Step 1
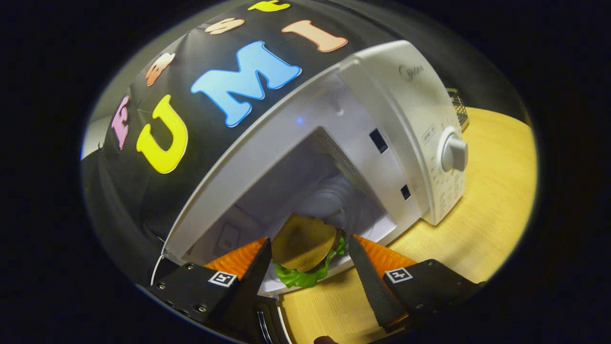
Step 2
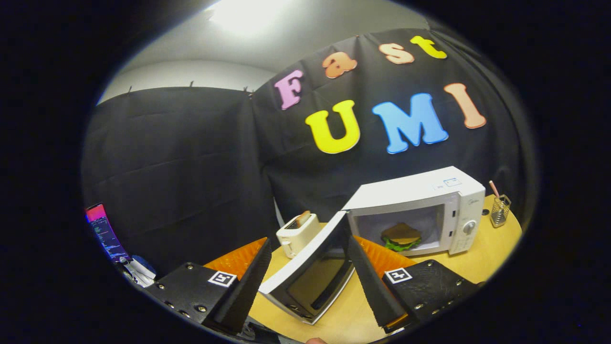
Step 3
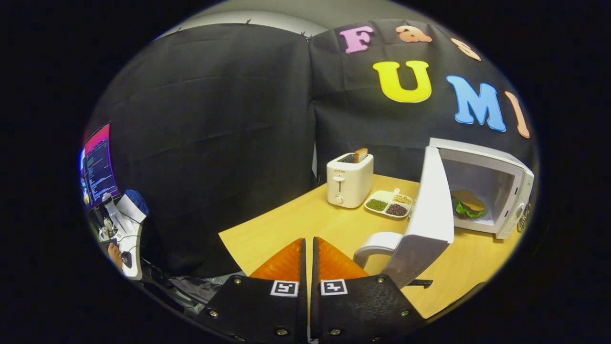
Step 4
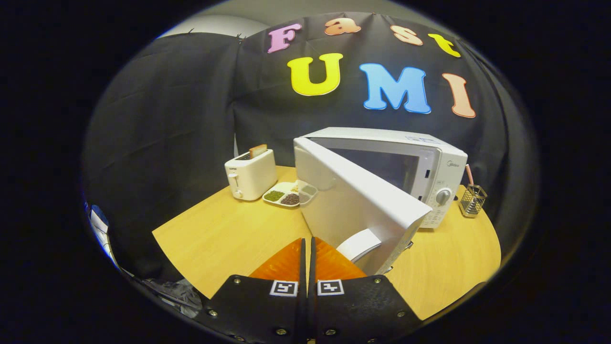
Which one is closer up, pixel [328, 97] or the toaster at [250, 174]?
The toaster at [250, 174]
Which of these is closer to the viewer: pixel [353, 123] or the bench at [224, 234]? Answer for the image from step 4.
The bench at [224, 234]
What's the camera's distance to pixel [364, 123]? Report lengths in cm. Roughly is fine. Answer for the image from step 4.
Approx. 68 cm
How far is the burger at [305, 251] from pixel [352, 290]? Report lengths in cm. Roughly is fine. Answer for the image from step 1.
Approx. 10 cm
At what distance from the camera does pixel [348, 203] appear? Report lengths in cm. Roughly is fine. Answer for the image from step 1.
Approx. 26 cm
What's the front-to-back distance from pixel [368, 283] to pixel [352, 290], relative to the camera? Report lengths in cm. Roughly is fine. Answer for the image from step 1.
Approx. 8 cm
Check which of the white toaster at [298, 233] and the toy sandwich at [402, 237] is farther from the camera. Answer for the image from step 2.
The white toaster
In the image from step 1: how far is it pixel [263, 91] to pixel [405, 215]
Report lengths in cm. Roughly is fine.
Approx. 55 cm
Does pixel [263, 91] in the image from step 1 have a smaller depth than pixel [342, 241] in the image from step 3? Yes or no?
No
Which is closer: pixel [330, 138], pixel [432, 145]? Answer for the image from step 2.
Pixel [432, 145]
